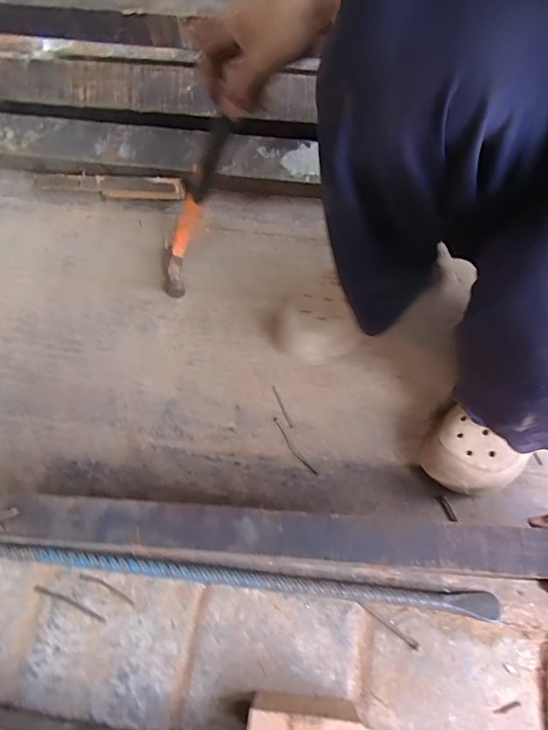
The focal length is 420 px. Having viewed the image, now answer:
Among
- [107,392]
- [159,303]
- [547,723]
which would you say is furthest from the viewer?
[159,303]

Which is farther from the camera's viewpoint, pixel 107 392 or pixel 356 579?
pixel 107 392

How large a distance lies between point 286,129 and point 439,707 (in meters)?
0.825

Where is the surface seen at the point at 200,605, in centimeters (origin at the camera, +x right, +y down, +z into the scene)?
(-9.1, 29.9, 49.2)

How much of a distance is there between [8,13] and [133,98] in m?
0.258

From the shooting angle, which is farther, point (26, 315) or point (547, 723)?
point (26, 315)

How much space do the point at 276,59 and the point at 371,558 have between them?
50.0 cm

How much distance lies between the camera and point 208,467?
0.580m

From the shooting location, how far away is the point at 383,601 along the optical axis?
1.563ft

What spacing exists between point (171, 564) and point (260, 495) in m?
0.142

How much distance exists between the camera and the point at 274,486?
564 mm

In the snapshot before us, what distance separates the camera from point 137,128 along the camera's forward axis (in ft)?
2.521

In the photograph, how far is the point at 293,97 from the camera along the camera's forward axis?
69.9cm

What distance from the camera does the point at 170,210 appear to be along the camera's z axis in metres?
0.783

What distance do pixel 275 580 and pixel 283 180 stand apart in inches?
24.61

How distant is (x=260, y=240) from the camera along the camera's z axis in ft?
2.497

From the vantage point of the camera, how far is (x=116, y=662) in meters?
0.468

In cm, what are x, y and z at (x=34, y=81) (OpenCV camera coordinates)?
(-39.3, -45.7, 75.8)

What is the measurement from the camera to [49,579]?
51.6 cm

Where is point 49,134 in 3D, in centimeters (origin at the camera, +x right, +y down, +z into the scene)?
(-38.6, -38.8, 78.0)

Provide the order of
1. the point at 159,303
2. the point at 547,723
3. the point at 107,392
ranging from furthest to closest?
the point at 159,303
the point at 107,392
the point at 547,723

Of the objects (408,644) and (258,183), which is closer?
(408,644)

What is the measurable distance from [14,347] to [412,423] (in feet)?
2.065
